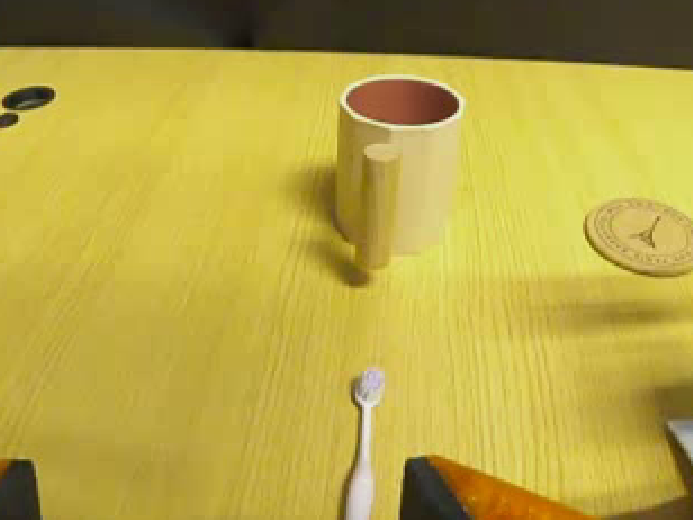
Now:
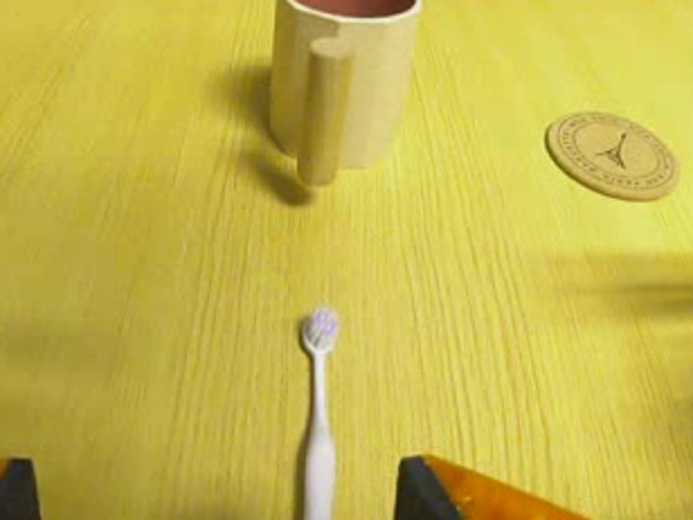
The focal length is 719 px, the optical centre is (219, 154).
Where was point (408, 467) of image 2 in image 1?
[413, 467]
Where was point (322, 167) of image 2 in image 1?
[378, 254]
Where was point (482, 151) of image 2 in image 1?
[525, 237]
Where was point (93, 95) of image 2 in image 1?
[182, 190]
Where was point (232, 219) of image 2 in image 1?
[301, 298]
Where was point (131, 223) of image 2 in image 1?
[212, 302]
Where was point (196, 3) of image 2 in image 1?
[275, 108]
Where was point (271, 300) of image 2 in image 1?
[329, 365]
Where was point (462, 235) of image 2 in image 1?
[500, 311]
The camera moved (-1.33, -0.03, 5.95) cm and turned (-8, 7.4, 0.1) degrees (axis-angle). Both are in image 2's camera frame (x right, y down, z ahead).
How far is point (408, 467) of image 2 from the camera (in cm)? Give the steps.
Match in image 1: (413, 467)
Lens distortion: too large to triangulate
Estimated depth ≈ 13.7 cm
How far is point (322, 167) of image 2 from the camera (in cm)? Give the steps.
Match in image 1: (378, 254)
Lens distortion: too large to triangulate
Estimated depth ≈ 35.3 cm
